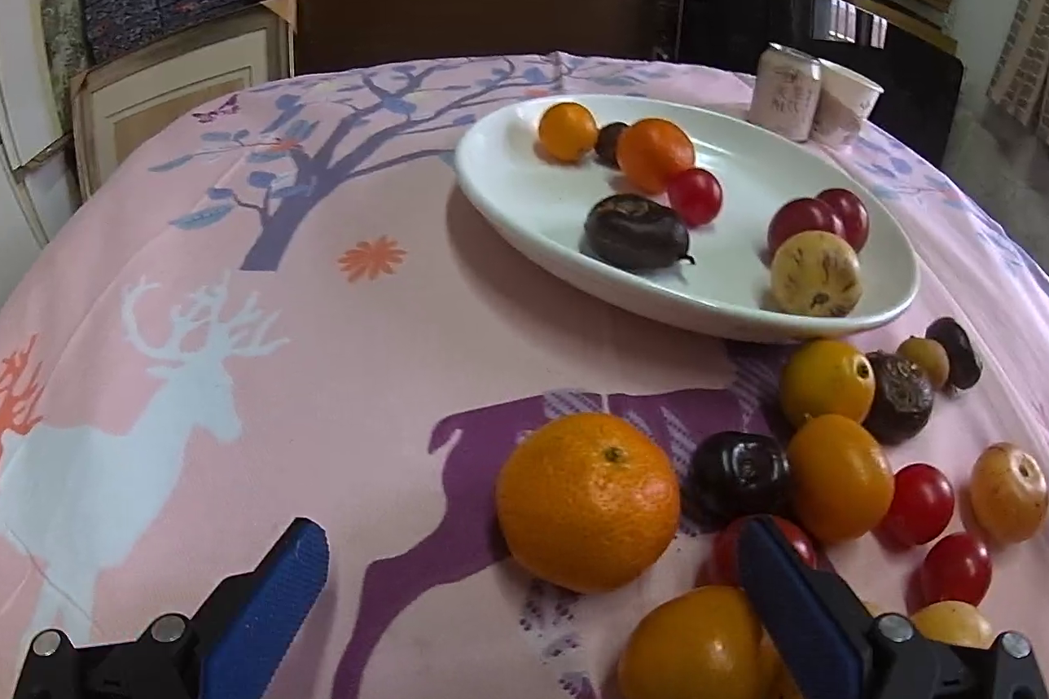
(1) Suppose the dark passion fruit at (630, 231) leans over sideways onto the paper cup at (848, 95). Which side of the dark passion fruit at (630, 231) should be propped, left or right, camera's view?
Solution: Right
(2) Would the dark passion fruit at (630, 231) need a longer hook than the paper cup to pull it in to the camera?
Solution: No
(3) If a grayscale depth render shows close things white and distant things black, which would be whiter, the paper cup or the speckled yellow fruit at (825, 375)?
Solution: The speckled yellow fruit
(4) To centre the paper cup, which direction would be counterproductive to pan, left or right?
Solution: Left
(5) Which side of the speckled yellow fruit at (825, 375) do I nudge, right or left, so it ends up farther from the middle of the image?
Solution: Left
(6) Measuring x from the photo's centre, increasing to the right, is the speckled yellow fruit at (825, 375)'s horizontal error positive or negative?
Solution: Positive
